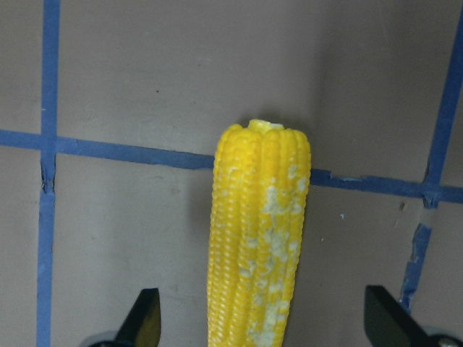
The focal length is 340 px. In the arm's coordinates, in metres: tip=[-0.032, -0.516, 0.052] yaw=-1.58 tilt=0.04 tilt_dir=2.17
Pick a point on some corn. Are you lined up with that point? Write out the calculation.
Corn: pixel (262, 158)
Where the gripper would land: (258, 286)
Gap right in the picture ≈ 0.002 m
Gap up in the picture ≈ 0.064 m
Picture right, in the arm's axes = (cos(yaw), sin(yaw)) = (cos(-1.58), sin(-1.58)) = (-0.009, -1.000)
Picture up, in the arm's axes = (-sin(yaw), cos(yaw)) = (1.000, -0.009)
Move = gap right × picture right + gap up × picture up = 0.002 × (-0.009, -1.000) + 0.064 × (1.000, -0.009) = (0.064, -0.003) m
New position = tip + move = (-0.032, -0.516) + (0.064, -0.003) = (0.032, -0.519) m
Length of the move = √(0.064² + (-0.003)²) = 0.064 m
Lined up (within 0.02 m)? 0.064 ≥ 0.02, so no
